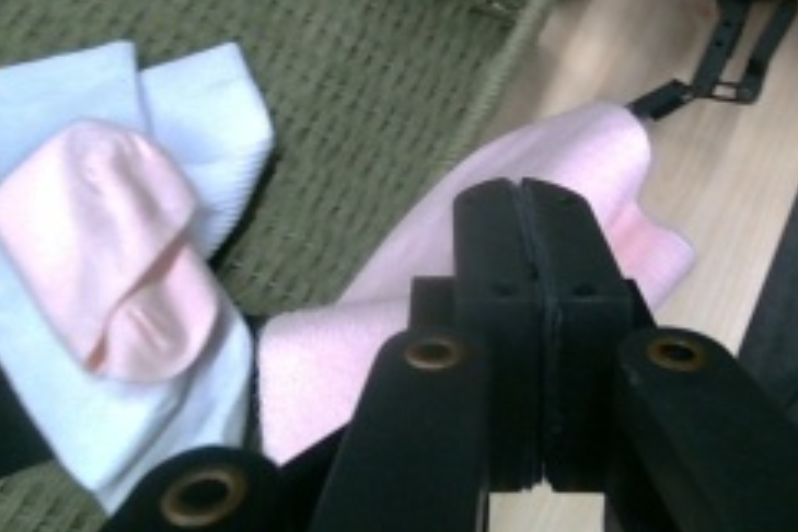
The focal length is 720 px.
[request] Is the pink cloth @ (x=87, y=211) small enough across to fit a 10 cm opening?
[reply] Yep
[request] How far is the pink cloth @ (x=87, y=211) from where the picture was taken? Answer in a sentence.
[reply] Looking through the camera, the pink cloth @ (x=87, y=211) is about 28.4 cm away.
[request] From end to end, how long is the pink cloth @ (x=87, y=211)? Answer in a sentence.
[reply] The real-world length of the pink cloth @ (x=87, y=211) comes to approximately 10.9 cm.
